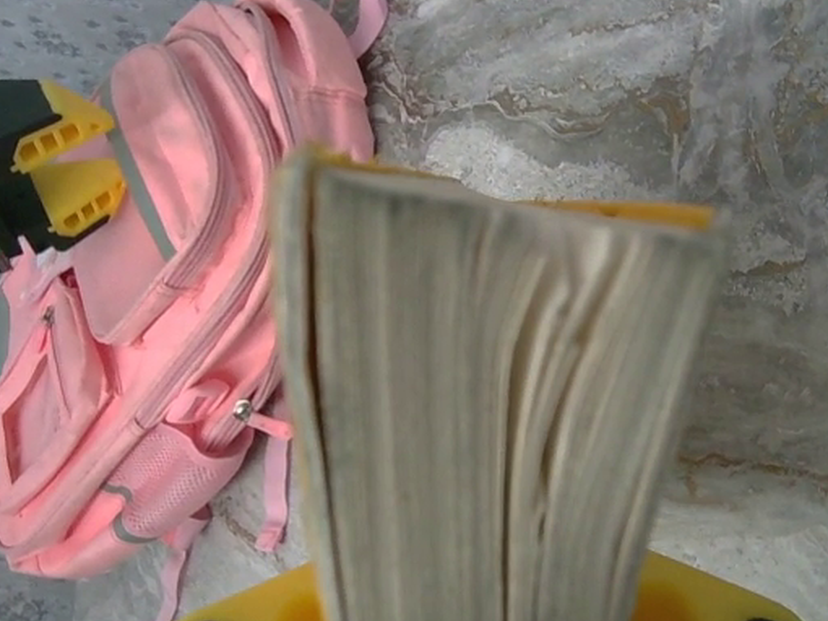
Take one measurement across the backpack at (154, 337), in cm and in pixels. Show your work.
Actual size ≈ 40.1 cm
Edge pixels: (101, 570), (231, 5)
Size in the image = √((231 - 101)² + (570 - 5)²) = 580 px
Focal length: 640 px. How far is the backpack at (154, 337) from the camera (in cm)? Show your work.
Distance from the camera = focal length · actual size / size in the image = 640 · 40.1 / 580 = 44.2 cm
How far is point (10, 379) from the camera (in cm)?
45.7
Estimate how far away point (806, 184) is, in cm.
23.1
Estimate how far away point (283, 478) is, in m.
0.43
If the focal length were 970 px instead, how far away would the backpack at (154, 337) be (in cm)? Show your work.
Distance from the camera = focal length · actual size / size in the image = 970 · 40.1 / 580 = 67.1 cm
